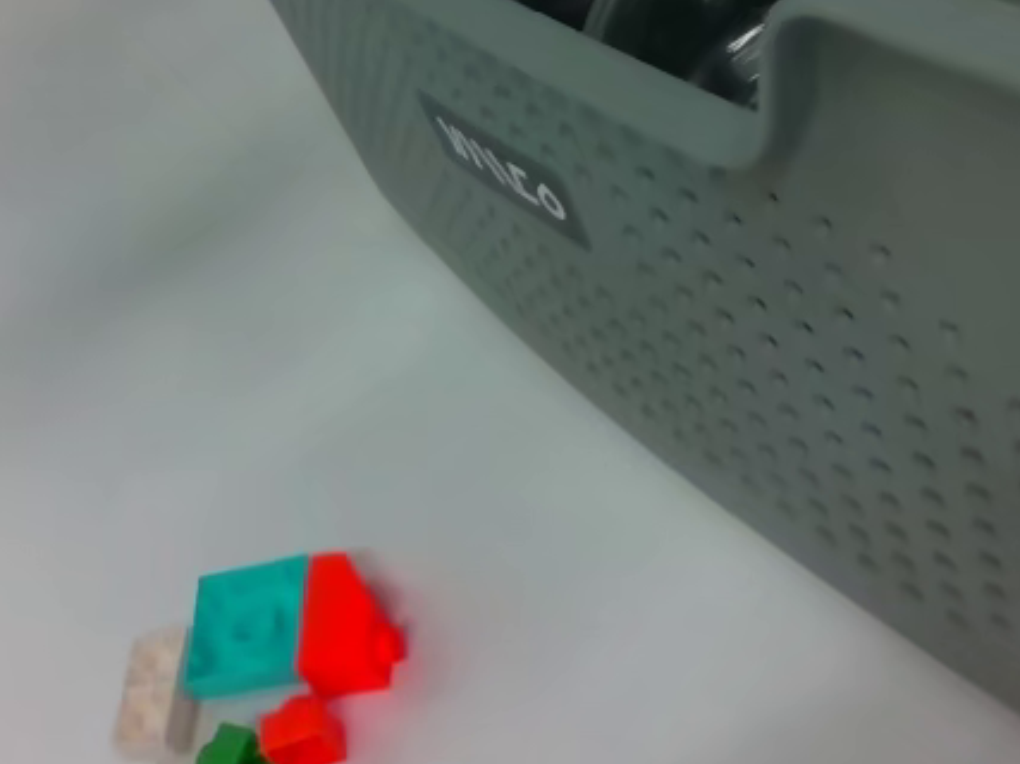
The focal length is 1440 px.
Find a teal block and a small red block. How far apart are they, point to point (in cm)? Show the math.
Teal block: pixel (244, 638), depth ~ 35.8 cm
Small red block: pixel (302, 738), depth ~ 32.8 cm
Difference in the image plane ~ 2.3 cm
Depth difference = 35.8 - 32.8 = 3.0 cm
Total distance = sqrt(difference in the image plane**2 + depth difference**2) = sqrt(2.3**2 + 3.0**2) = 3.8 cm
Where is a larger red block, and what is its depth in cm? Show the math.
Pixel: (349, 643)
Edges: (347, 693), (360, 576)
Apparent span = sqrt((360 - 347)**2 + (693 - 576)**2) = 118 px
True span ~ 2.7 cm
Distance = focal length * true span / apparent span = 1440 * 2.7 / 118 = 32.9 cm
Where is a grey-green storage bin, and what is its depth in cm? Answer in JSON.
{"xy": [882, 302], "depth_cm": 20.7}
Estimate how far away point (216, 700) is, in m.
0.360
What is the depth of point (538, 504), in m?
0.363
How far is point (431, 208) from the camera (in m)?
0.380
